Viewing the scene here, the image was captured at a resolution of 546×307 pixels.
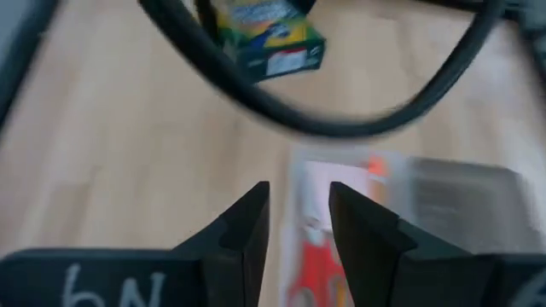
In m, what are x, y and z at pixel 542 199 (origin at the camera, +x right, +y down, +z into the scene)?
(0.355, 0.061, 0.361)

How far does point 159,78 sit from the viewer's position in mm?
331

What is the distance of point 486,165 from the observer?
1.203 feet

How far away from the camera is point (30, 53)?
311 mm

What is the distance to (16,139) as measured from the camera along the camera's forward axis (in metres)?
0.28

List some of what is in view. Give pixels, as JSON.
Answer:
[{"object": "black cable", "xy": [324, 123]}]

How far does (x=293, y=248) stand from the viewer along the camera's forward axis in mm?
281

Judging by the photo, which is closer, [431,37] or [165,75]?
[165,75]

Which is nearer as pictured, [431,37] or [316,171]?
[316,171]

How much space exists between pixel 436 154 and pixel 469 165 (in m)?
0.05

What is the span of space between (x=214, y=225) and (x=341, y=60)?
0.37 metres

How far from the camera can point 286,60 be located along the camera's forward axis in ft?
0.65

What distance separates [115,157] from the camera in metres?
0.29

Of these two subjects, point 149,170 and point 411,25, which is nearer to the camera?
point 149,170

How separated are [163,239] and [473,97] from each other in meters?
0.46

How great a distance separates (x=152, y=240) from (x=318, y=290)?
0.17 meters

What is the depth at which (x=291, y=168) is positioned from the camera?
0.32m

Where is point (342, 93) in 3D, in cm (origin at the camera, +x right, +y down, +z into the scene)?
(9.4, -8.0, 37.1)
